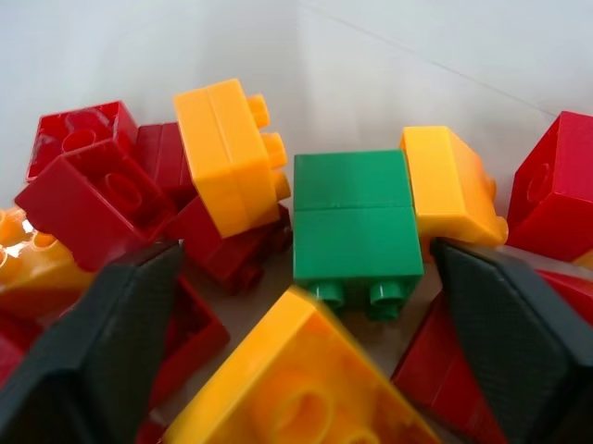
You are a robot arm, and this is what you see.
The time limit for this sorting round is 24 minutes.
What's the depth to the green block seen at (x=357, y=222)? approx. 95 millimeters
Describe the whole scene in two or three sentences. Red, yellow and green plastic toy bricks lie jumbled together on a pale surface. Two dark, blurry gripper fingers reach in from the lower left and lower right, with a green piece standing out near the middle.
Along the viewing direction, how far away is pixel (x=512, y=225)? approx. 114 millimeters
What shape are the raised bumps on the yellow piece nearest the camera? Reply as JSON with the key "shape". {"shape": "round"}
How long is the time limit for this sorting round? The time limit is 24 minutes.
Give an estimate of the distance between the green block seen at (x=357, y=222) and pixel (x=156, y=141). approx. 76 millimeters
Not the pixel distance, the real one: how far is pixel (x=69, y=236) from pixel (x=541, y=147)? approx. 139 millimeters
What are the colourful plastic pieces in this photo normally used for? They are normally used for snapping together to build things in play.
